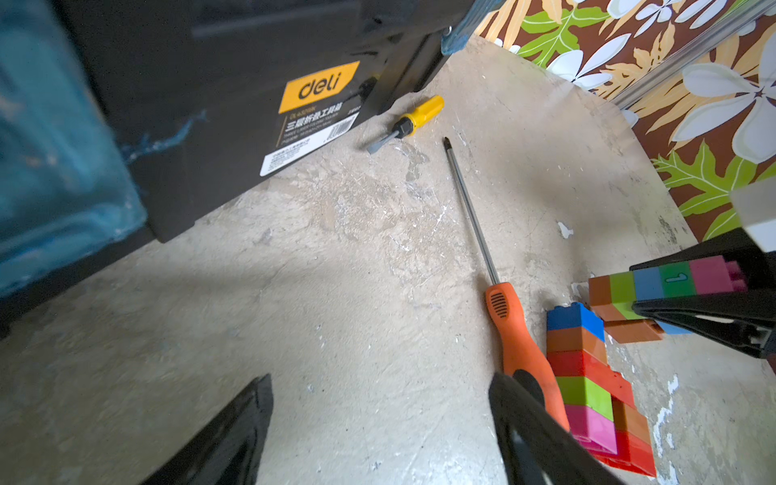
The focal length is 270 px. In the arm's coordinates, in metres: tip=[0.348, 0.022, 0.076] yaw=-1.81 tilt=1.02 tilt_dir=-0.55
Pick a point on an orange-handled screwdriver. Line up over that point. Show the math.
Orange-handled screwdriver: at (524, 357)
Where the gripper would land: (330, 390)
Offset right in the picture ≈ 0.134 m
Offset up in the picture ≈ 0.018 m
Picture right, in the arm's axes = (cos(yaw), sin(yaw)) = (cos(-1.81), sin(-1.81)) = (-0.237, -0.972)
Picture up, in the arm's axes = (-sin(yaw), cos(yaw)) = (0.972, -0.237)
Move = offset right * picture right + offset up * picture up = 0.134 * (-0.237, -0.972) + 0.018 * (0.972, -0.237) = (-0.014, -0.135) m
Goal = tip + move = (0.348, 0.022) + (-0.014, -0.135) = (0.334, -0.113) m
Length of the move = sqrt((-0.014)^2 + (-0.135)^2) = 0.136 m
Lined up before moving (within 0.02 m)? 0.136 >= 0.02, so no
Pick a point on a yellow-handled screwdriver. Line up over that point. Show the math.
Yellow-handled screwdriver: at (413, 120)
Where the gripper would land: (330, 390)
Offset right in the picture ≈ 0.053 m
Offset up in the picture ≈ 0.202 m
Picture right, in the arm's axes = (cos(yaw), sin(yaw)) = (cos(-1.81), sin(-1.81)) = (-0.237, -0.972)
Picture up, in the arm's axes = (-sin(yaw), cos(yaw)) = (0.972, -0.237)
Move = offset right * picture right + offset up * picture up = 0.053 * (-0.237, -0.972) + 0.202 * (0.972, -0.237) = (0.184, -0.099) m
Goal = tip + move = (0.348, 0.022) + (0.184, -0.099) = (0.532, -0.077) m
Length of the move = sqrt(0.184^2 + (-0.099)^2) = 0.209 m
Lined up before moving (within 0.02 m)? 0.209 >= 0.02, so no
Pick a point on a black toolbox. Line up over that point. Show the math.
Black toolbox: at (230, 85)
Where the gripper would land: (330, 390)
Offset right in the picture ≈ -0.065 m
Offset up in the picture ≈ 0.073 m
Picture right, in the arm's axes = (cos(yaw), sin(yaw)) = (cos(-1.81), sin(-1.81)) = (-0.237, -0.972)
Picture up, in the arm's axes = (-sin(yaw), cos(yaw)) = (0.972, -0.237)
Move = offset right * picture right + offset up * picture up = -0.065 * (-0.237, -0.972) + 0.073 * (0.972, -0.237) = (0.086, 0.046) m
Goal = tip + move = (0.348, 0.022) + (0.086, 0.046) = (0.434, 0.068) m
Length of the move = sqrt(0.086^2 + 0.046^2) = 0.098 m
Lined up before moving (within 0.02 m)? 0.098 >= 0.02, so no
